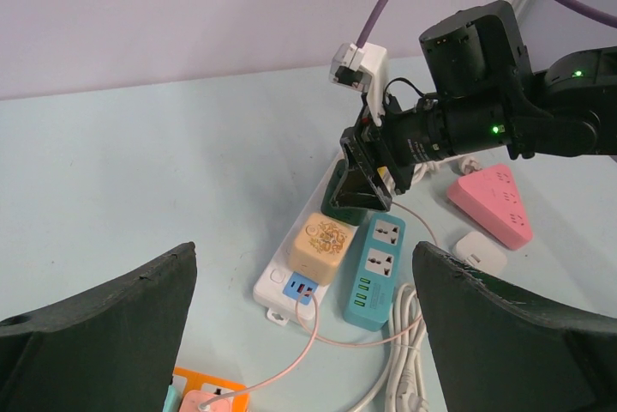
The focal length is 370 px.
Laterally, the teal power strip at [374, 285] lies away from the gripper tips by 8 cm right.
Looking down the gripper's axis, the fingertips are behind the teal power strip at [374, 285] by 14 cm.
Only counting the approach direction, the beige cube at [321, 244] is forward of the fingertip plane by 15 cm.
